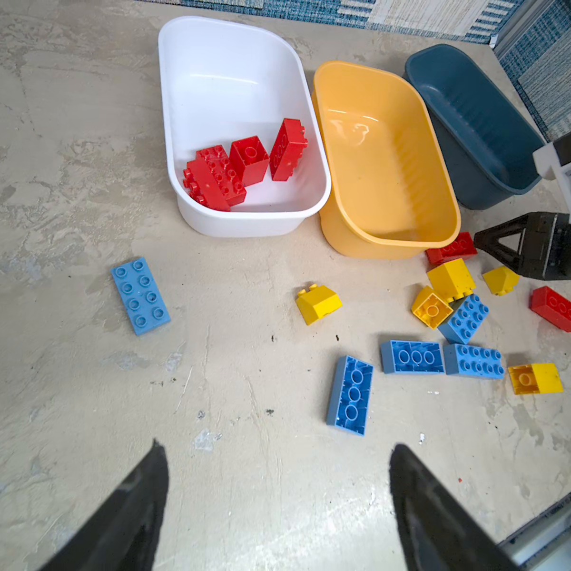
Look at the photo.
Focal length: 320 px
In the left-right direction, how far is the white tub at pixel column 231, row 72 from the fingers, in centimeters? Looks like 5.5 centimeters left.
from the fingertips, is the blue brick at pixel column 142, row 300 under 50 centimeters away Yes
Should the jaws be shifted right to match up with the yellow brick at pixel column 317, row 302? Yes
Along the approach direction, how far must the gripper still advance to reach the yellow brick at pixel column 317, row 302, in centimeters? 21.6 centimeters from the fingertips.
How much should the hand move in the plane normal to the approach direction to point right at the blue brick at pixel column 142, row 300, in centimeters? It's 12.2 centimeters left and 6.3 centimeters down in the gripper's frame.
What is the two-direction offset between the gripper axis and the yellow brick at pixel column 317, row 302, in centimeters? Shift 4.2 centimeters right and 8.0 centimeters down.
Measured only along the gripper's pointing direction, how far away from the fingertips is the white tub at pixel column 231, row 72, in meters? Looks like 0.423 meters.
